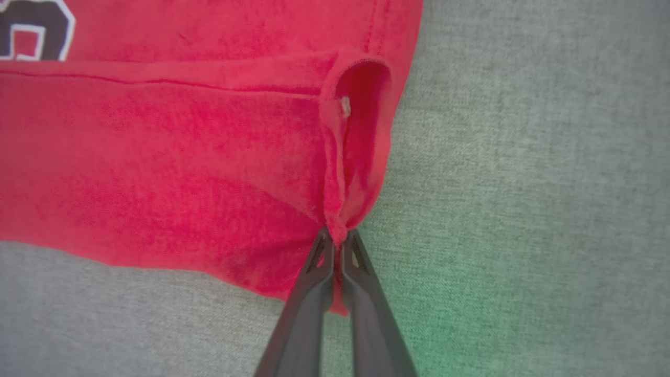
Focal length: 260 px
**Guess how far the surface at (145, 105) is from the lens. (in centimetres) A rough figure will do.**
10

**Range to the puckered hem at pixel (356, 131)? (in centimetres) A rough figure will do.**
9

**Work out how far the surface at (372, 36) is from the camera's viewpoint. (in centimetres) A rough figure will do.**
9

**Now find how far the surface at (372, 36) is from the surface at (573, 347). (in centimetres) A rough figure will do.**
14

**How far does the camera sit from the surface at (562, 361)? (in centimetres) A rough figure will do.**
10

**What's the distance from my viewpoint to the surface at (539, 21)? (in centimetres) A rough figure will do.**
10

